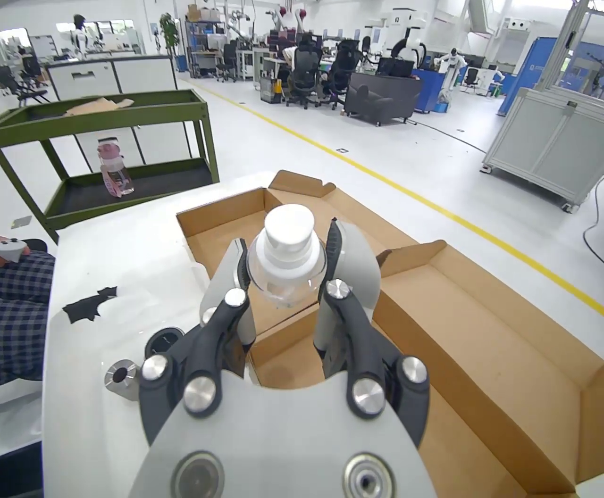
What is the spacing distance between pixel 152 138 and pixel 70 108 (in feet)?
3.57

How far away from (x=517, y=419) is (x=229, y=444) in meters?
0.35

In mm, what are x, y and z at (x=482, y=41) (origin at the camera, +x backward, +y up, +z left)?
(-3645, 3634, -3509)

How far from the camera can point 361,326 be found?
0.250 feet

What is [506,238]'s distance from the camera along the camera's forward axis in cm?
150.5

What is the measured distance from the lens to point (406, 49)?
296.7 centimetres

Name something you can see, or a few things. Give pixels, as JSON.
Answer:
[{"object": "small white spray bottle", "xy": [288, 226]}]

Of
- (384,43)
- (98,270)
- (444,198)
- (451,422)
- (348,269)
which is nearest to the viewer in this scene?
(348,269)

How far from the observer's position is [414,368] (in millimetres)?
66

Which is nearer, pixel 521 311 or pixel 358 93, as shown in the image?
pixel 521 311

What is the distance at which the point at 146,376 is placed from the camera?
6.5 cm

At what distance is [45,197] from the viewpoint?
1706 mm

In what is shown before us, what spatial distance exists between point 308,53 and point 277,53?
0.67 m

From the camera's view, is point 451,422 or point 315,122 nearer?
point 451,422

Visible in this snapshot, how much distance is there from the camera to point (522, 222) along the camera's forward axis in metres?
1.65

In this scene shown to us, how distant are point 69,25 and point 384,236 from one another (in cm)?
744.3

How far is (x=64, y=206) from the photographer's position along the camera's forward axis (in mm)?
886

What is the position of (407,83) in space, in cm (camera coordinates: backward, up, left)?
(-304.9, 221.1, -164.1)
